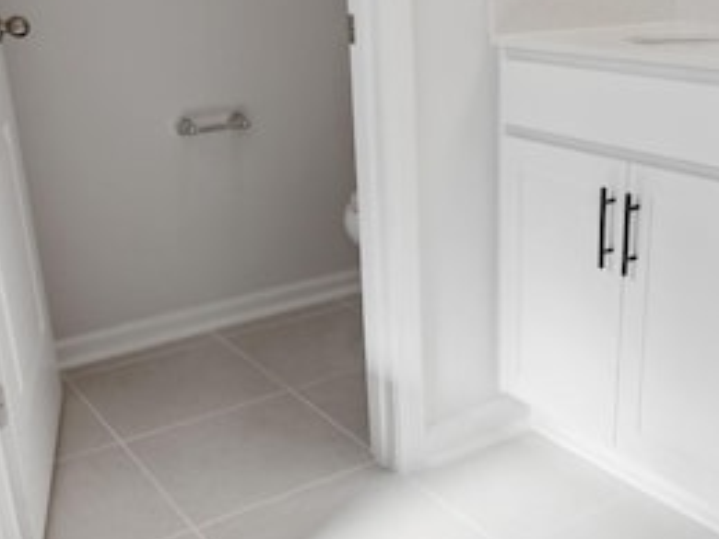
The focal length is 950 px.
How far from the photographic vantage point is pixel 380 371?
2.07 m

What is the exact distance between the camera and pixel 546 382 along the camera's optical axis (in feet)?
6.68

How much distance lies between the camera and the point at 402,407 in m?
2.07

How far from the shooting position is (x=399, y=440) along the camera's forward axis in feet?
6.86

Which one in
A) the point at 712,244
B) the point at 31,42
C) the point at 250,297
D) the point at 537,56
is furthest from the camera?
the point at 250,297

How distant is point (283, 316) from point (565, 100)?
146 centimetres

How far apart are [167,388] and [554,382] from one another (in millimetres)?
1110

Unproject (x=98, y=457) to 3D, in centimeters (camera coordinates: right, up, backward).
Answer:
(-60, -44, -227)

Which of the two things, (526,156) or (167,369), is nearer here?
(526,156)

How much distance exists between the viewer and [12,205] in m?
2.19

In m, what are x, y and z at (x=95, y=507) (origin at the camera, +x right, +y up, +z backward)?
(-0.55, -0.51, -2.07)

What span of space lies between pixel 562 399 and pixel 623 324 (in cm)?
28

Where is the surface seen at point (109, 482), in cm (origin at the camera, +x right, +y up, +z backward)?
(-55, -47, -216)

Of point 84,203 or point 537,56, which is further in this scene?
point 84,203

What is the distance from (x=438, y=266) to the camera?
2.05 m

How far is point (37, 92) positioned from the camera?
8.56 ft

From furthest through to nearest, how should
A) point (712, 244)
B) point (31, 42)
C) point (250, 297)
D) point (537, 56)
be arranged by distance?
point (250, 297)
point (31, 42)
point (537, 56)
point (712, 244)

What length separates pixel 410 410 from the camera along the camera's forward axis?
2075 millimetres

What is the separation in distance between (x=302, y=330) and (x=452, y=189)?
3.45ft

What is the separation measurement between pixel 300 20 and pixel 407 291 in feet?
4.15

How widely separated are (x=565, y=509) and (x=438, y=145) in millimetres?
806

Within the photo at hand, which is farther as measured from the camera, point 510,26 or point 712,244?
point 510,26

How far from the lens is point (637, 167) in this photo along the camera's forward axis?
5.54 ft
